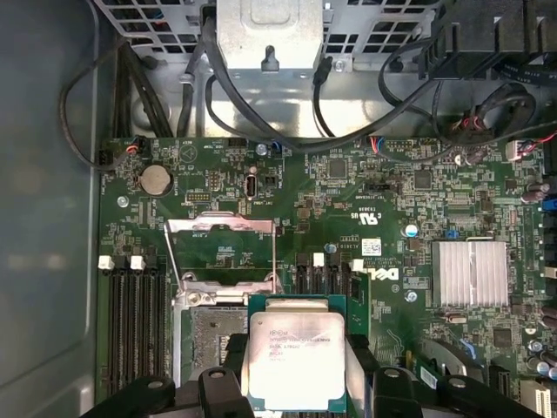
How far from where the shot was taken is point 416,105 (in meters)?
0.24

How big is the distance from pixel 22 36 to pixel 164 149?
0.10 metres

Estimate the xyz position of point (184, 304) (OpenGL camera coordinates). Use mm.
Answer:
(-61, -61, -229)

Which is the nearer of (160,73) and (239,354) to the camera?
(239,354)

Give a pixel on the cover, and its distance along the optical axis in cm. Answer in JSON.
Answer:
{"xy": [222, 252], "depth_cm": 23.2}

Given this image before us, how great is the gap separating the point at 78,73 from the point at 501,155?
28.3 centimetres

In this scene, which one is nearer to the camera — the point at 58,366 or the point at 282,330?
the point at 282,330

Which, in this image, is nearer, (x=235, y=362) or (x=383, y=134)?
(x=235, y=362)

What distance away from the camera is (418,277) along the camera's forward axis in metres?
0.23

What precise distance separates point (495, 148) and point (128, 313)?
0.27m

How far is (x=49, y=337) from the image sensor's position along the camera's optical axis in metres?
0.19

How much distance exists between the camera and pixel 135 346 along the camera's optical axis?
22.9 centimetres

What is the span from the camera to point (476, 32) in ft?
0.53

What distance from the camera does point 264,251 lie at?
0.23 metres

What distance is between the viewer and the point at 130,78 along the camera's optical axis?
0.25m

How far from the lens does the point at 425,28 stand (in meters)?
0.21

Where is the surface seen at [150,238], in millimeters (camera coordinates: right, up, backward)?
(-85, -17, -233)

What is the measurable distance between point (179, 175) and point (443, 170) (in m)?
0.18
